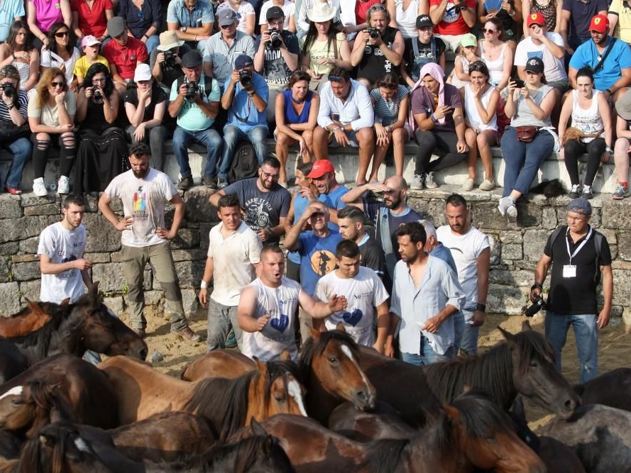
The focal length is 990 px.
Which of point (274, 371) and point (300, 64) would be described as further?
point (300, 64)

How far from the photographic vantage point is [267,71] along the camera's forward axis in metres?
12.6

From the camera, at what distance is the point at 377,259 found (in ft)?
29.7

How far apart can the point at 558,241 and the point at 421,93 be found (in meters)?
3.33

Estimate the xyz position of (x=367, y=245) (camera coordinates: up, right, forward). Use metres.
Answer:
(-0.08, 0.47, 9.06)

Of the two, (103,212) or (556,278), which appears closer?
(556,278)

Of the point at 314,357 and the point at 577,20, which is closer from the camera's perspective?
the point at 314,357

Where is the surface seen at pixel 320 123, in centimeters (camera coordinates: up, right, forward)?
(133, 6, 1163)

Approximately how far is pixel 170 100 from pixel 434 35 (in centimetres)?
363

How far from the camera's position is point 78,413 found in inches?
273

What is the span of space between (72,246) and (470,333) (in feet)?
13.3

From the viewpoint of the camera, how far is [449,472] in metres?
5.34

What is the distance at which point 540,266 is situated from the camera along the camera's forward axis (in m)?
9.00

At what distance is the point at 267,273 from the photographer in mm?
8122

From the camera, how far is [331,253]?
9.24 meters

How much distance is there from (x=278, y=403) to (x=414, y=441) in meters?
1.25

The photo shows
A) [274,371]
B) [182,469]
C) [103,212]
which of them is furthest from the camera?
[103,212]

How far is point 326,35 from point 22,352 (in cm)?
616

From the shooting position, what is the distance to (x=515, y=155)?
11.5m

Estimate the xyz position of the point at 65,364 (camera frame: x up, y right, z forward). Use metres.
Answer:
(-0.92, -1.80, 7.14)

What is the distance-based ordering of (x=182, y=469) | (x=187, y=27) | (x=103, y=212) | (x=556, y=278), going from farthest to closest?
(x=187, y=27) → (x=103, y=212) → (x=556, y=278) → (x=182, y=469)

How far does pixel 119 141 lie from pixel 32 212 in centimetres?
137

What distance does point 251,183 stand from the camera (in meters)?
10.7
